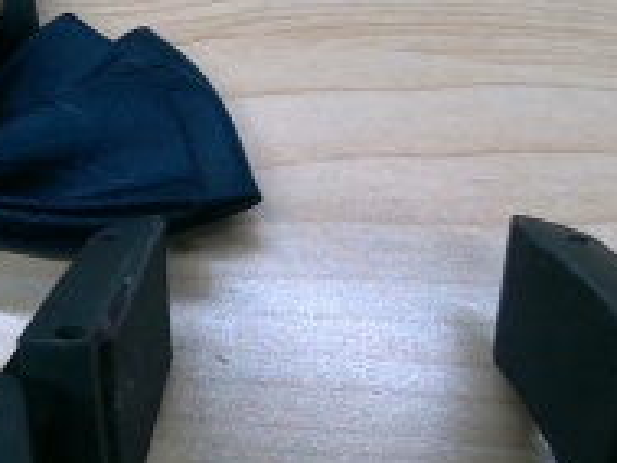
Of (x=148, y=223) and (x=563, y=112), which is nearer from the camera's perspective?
(x=148, y=223)

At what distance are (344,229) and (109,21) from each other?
6.7 cm

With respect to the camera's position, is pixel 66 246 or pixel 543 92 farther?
pixel 543 92

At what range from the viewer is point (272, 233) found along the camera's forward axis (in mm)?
122

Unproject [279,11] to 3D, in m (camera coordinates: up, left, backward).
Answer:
(0.045, 0.006, -0.147)

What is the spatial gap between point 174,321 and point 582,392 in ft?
0.204

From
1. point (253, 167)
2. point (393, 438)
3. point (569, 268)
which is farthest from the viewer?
point (253, 167)

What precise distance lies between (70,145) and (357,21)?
66 mm

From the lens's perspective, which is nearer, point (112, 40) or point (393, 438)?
point (393, 438)

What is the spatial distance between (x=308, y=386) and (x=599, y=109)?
0.079m

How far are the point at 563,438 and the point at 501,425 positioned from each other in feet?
0.088

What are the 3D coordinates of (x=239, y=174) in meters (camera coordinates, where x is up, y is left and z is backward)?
(0.009, 0.011, -0.116)

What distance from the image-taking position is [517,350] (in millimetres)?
92

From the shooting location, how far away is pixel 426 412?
0.108 meters

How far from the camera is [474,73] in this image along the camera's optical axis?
141 millimetres

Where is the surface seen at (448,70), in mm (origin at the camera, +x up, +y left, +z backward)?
(32, -27, -141)

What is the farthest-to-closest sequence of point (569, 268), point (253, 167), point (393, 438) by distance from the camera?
point (253, 167) → point (393, 438) → point (569, 268)

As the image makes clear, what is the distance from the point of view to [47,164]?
0.111 metres

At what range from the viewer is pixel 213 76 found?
0.138 meters

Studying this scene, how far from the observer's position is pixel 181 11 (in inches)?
5.76

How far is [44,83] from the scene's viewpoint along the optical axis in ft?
0.397

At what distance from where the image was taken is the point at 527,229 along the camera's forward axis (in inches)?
3.61

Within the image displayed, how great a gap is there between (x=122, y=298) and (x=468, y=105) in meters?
0.086
